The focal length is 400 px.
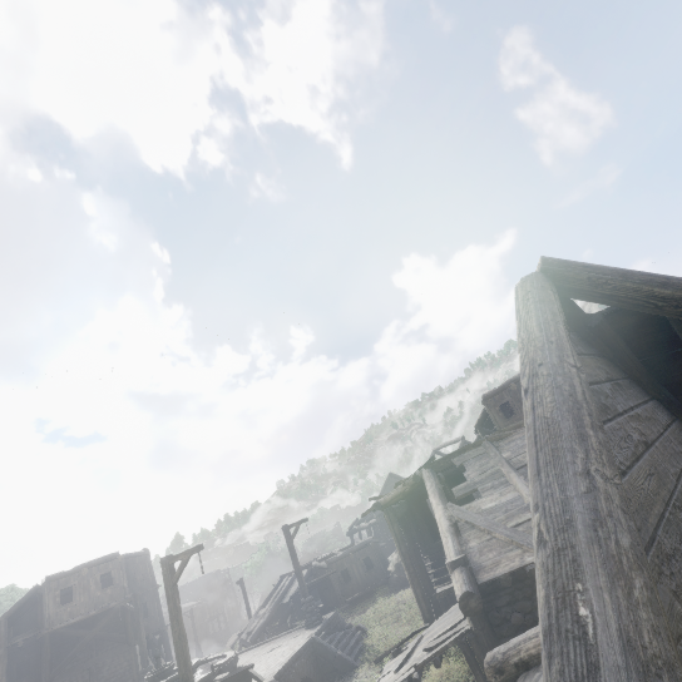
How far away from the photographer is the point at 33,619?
32.4 metres

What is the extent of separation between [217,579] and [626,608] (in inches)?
3497

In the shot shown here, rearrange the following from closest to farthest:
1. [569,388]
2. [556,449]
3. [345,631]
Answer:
1. [556,449]
2. [569,388]
3. [345,631]

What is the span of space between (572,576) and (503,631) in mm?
10464

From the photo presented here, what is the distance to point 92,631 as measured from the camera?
27605mm

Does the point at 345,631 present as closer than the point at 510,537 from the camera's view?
No

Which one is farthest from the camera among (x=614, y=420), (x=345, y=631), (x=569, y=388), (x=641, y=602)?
(x=345, y=631)

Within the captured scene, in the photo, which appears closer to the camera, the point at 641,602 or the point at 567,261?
the point at 641,602

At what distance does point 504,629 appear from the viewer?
9.94 meters

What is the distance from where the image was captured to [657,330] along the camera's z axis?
5274 millimetres

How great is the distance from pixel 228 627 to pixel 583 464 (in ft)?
273

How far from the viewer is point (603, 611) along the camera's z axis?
157 cm

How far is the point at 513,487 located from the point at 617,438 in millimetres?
10059

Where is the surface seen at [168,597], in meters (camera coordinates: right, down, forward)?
(-5.54, 8.17, 13.19)

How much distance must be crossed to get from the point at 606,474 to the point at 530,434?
0.53 m

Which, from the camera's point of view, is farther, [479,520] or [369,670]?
[369,670]

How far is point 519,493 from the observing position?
478 inches

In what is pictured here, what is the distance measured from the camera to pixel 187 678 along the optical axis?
12.3 m

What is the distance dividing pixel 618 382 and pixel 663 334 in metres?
1.07

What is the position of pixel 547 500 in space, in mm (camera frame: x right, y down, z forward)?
(1040, 802, 2113)

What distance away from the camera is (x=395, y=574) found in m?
30.3

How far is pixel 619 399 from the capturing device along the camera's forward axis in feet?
14.8

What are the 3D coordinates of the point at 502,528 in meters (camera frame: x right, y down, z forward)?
(4.25, 4.93, 11.07)
